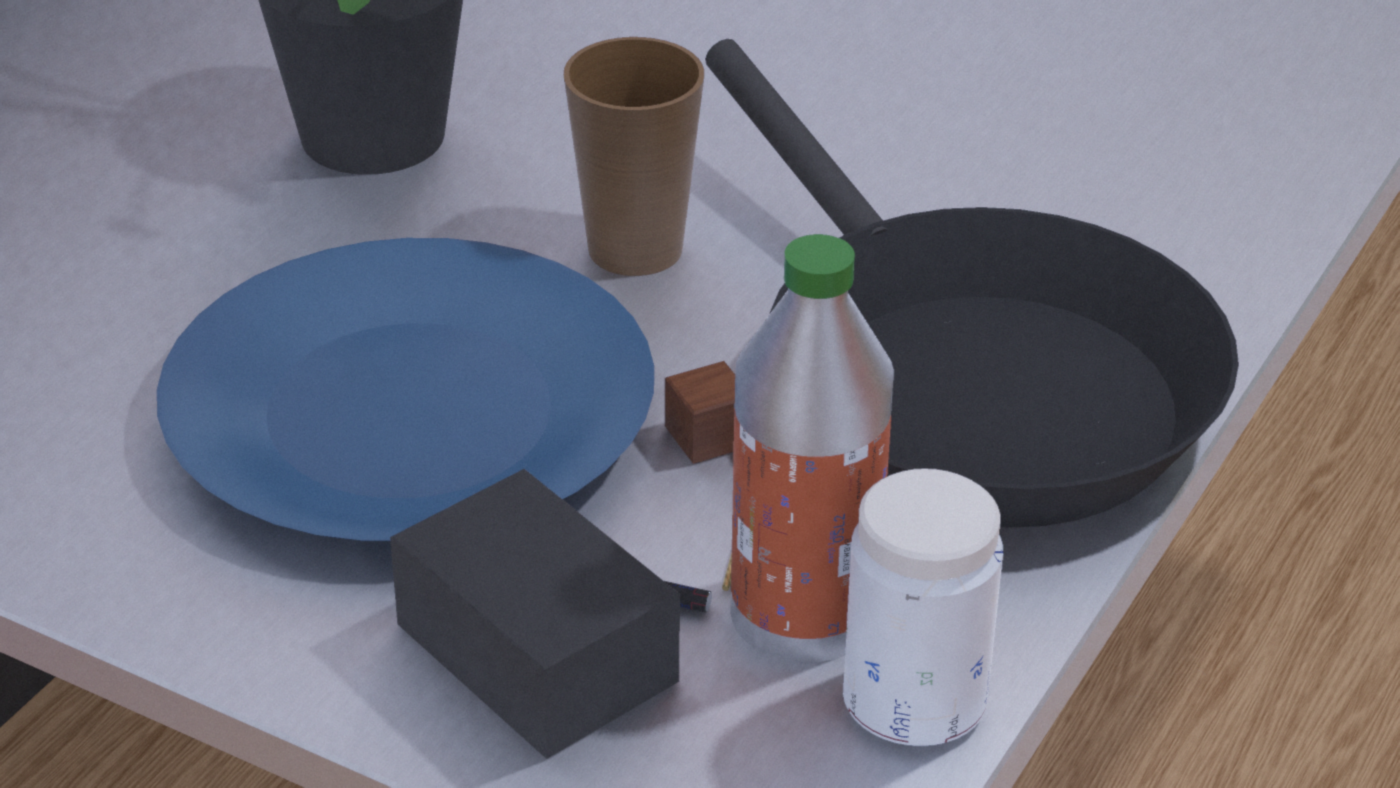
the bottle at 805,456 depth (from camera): 1.17m
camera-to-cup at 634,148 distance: 1.43m
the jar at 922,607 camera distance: 1.14m
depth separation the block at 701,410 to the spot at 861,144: 0.26m
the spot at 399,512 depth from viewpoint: 1.31m
